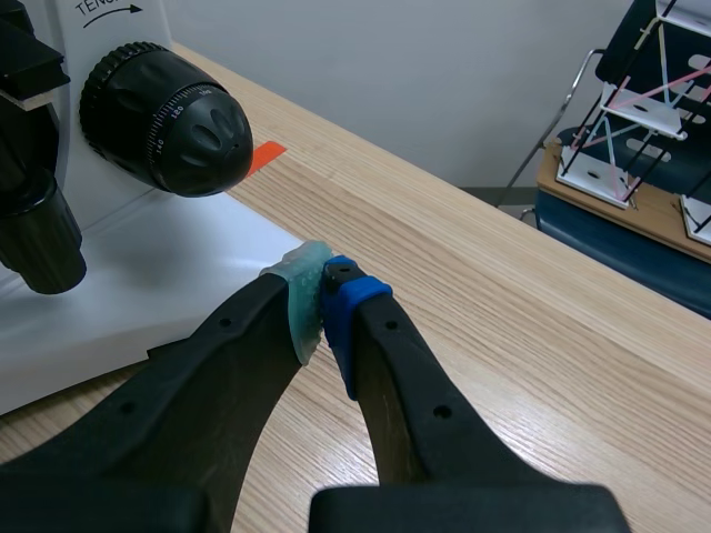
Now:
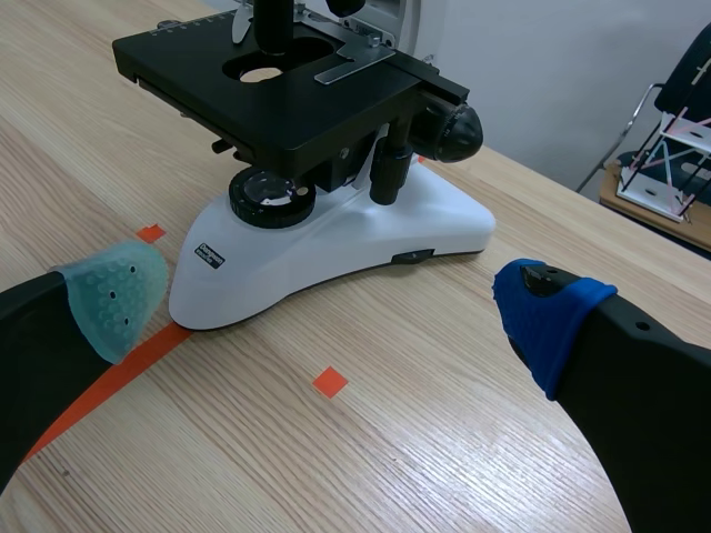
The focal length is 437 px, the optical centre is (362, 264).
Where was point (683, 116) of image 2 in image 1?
[626, 86]
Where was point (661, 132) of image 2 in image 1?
[602, 107]
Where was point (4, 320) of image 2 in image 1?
on the gripper
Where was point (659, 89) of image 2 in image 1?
[599, 55]
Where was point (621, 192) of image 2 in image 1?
[561, 176]
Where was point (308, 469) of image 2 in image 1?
out of view
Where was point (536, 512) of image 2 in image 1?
out of view
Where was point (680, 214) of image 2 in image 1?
[625, 200]
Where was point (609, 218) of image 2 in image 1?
[525, 237]
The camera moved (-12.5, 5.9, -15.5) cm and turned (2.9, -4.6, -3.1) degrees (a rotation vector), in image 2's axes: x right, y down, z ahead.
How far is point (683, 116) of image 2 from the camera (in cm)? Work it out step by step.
Match in image 1: (626, 86)
Lens distortion: small
With the camera's turn undone = (626, 86) rotated by (-2.9, 4.6, 3.1) degrees = (680, 118)
Parallax in x = 680 - 683 = -3 px, too small to triangulate
Depth by eye ~ 102.1 cm
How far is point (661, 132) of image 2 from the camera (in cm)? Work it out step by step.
Match in image 1: (602, 107)
Lens distortion: small
With the camera's turn undone = (602, 107) rotated by (-2.9, 4.6, 3.1) degrees = (653, 139)
Parallax in x = 653 - 661 = -8 px, too small to triangulate
Depth by eye ~ 93.3 cm
